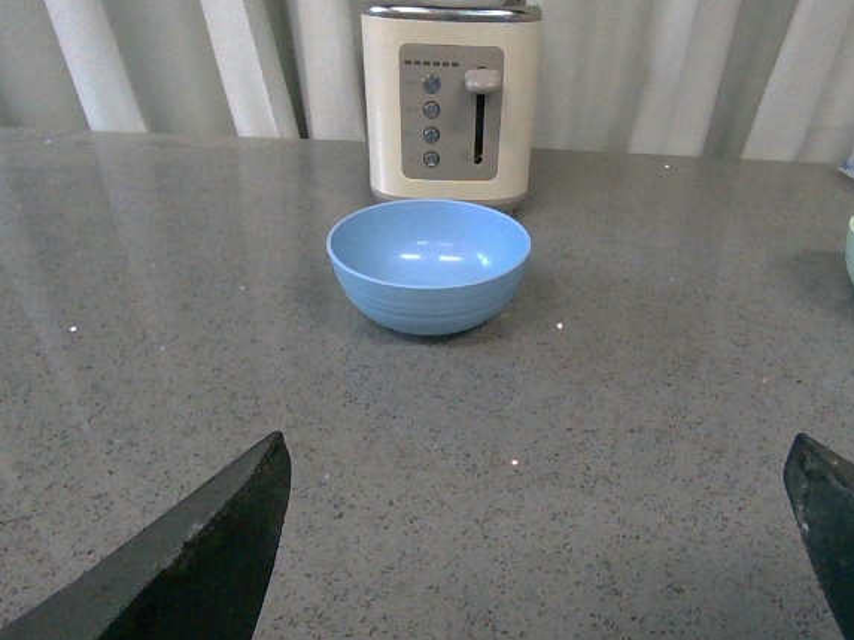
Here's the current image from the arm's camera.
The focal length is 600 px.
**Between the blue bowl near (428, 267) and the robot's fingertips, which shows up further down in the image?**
the robot's fingertips

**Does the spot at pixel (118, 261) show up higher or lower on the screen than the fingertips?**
higher

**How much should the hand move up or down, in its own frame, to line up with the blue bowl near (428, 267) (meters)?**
down: 0.120 m

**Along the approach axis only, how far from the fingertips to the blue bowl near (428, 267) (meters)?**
approximately 0.345 m

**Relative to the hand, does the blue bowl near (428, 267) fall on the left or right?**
left

